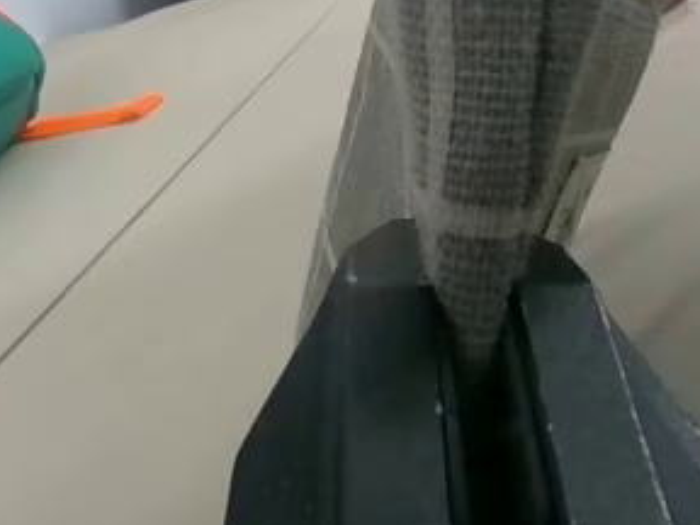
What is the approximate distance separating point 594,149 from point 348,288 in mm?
27

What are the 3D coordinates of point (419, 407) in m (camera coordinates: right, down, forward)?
(0.004, 0.010, 0.064)

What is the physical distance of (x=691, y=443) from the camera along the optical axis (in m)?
0.065

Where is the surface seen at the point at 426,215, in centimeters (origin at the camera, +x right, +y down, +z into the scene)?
(0.6, -0.4, 7.2)

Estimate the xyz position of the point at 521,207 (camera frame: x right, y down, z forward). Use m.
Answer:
(0.012, -0.004, 0.070)

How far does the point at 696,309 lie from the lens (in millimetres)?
236

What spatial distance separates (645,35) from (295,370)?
1.77 inches

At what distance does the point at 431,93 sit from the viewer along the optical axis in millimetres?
69

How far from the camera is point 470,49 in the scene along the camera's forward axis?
0.216ft

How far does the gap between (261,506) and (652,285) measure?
206mm

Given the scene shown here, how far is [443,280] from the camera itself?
0.072m

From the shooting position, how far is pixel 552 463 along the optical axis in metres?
0.062

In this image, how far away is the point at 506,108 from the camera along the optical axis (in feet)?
0.220

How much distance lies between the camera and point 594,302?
7.2 centimetres

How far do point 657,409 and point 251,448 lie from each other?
0.028 metres

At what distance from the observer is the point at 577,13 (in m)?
0.066
